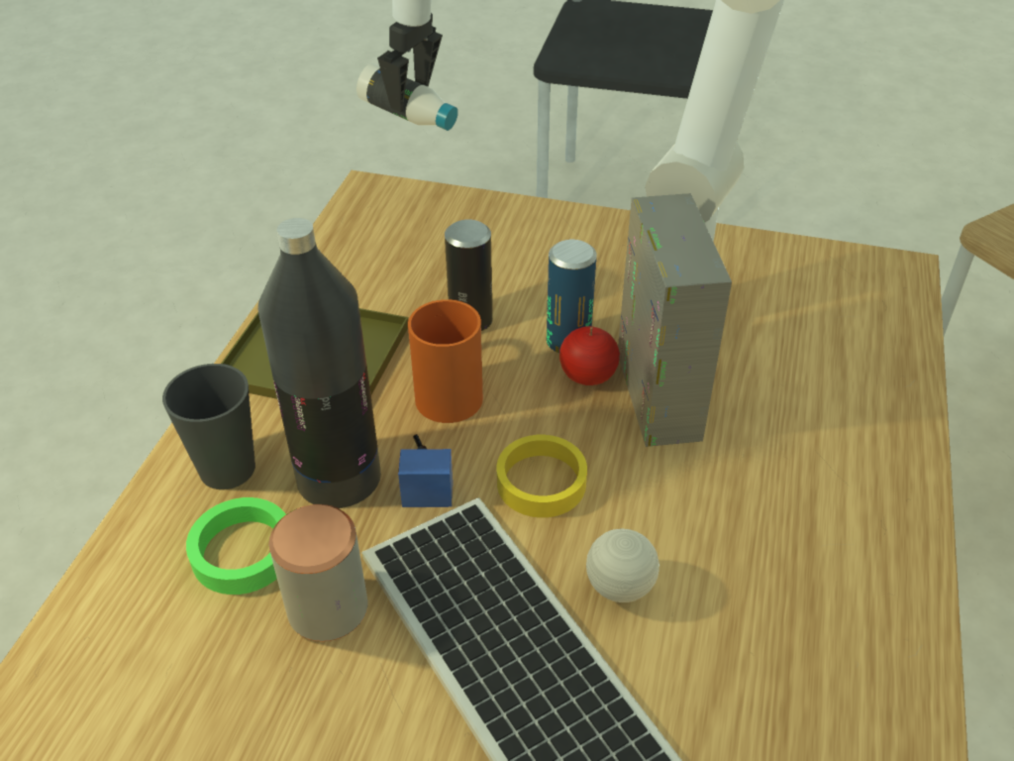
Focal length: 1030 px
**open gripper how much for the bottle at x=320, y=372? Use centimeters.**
8.4 cm.

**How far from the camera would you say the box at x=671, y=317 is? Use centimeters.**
97.6 cm.

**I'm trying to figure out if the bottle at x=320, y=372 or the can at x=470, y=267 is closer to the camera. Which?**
The bottle.

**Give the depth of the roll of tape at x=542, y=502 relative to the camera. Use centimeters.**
101.2 cm.

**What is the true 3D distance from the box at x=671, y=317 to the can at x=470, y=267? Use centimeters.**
27.9 cm.

